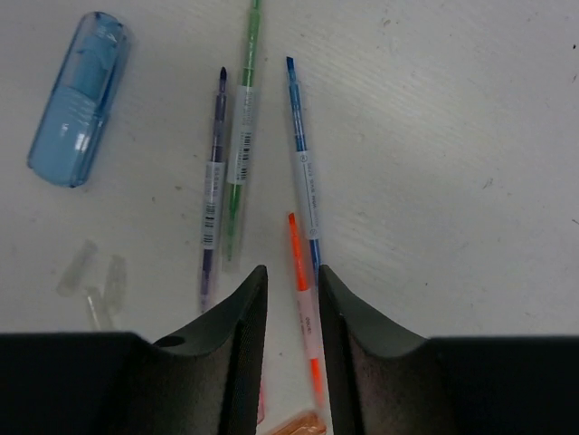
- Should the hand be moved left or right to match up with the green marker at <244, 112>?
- Left
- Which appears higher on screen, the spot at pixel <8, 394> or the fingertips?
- The fingertips
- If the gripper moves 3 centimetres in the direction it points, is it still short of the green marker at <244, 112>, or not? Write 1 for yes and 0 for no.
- 1
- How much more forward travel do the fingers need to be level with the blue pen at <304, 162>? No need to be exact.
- ~0.06 metres
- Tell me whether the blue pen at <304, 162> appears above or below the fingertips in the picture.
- Above
